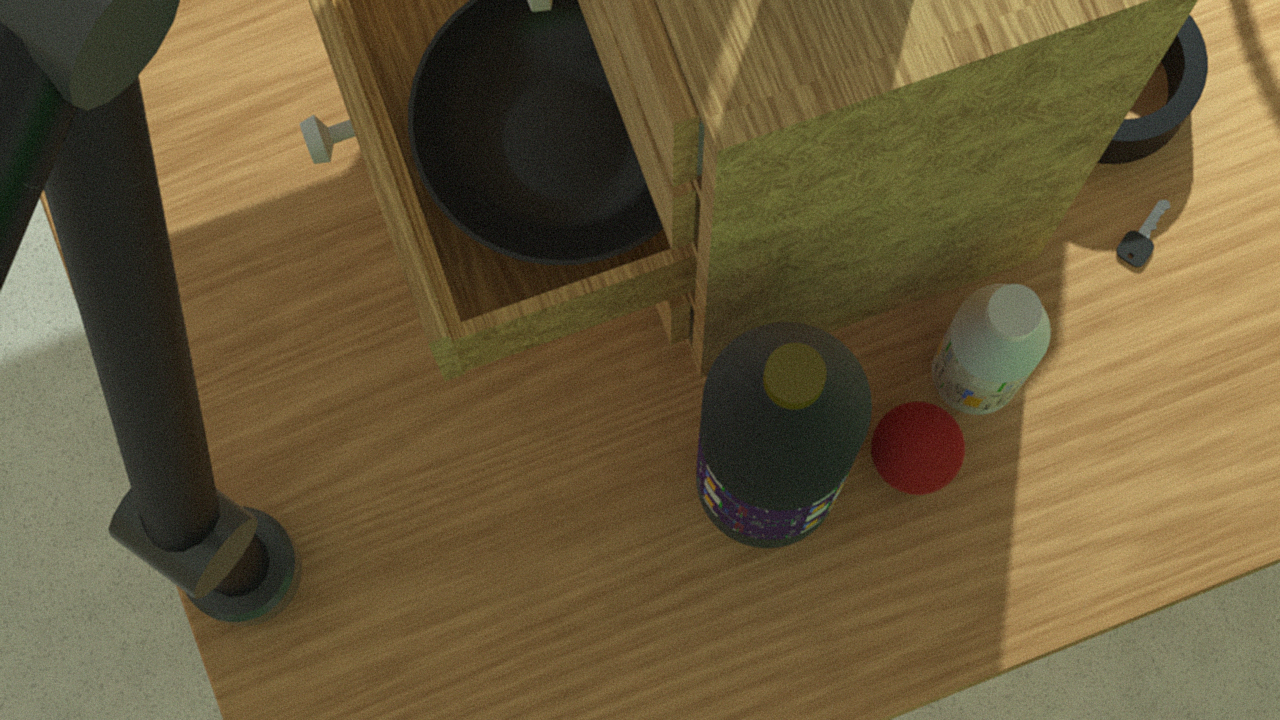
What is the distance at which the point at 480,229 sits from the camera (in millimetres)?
1272

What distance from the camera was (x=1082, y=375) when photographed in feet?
4.65

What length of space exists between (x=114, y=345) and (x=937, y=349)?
0.62m

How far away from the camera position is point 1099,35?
39.41 inches

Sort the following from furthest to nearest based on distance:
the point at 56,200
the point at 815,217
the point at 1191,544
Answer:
the point at 1191,544, the point at 815,217, the point at 56,200

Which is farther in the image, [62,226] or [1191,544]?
[1191,544]

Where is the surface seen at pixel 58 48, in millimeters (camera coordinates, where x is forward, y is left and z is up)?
(685, 175, 94)

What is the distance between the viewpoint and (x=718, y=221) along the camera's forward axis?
1075 mm

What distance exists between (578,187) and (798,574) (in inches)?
10.99

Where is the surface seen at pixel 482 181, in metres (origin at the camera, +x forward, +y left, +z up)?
(1.303, 0.090, 0.102)

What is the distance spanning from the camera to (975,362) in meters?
1.30

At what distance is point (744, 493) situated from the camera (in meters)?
1.22

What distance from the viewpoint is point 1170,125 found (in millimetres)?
1403

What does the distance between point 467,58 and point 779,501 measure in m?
0.32

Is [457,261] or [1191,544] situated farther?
[1191,544]

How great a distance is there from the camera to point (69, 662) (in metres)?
2.06

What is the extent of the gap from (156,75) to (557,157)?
0.31 metres
